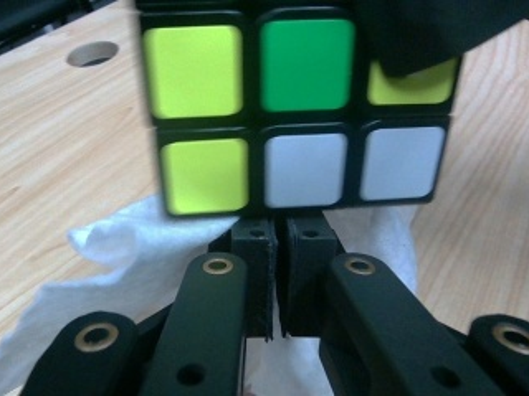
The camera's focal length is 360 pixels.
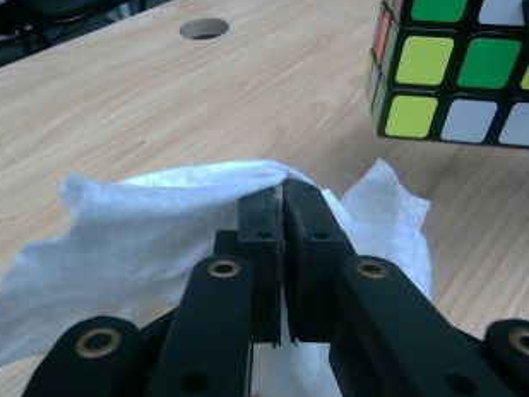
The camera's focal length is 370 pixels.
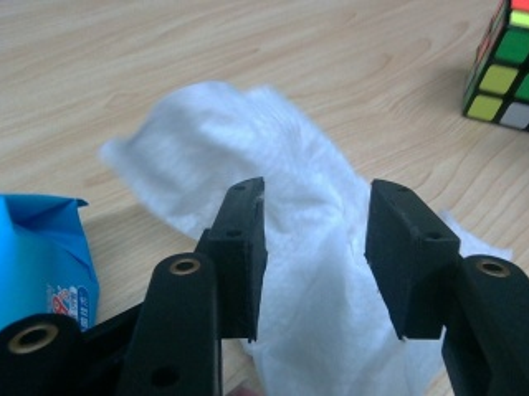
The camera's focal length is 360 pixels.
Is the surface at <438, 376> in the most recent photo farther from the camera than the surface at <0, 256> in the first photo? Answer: no
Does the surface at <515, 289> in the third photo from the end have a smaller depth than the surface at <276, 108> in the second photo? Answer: yes
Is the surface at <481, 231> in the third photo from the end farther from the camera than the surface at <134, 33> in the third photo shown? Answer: no
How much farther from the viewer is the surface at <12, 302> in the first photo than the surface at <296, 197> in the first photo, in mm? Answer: 101
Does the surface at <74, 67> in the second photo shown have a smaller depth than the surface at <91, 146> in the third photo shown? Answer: no
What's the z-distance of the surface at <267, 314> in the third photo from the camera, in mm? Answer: 138
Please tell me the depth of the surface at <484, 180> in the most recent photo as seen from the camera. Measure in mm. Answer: 180
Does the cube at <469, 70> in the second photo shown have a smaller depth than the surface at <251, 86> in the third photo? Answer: yes
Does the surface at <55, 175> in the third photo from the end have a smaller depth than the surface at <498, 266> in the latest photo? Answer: no
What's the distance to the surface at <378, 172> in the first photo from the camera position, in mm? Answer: 63
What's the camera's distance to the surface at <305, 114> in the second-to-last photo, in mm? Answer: 269
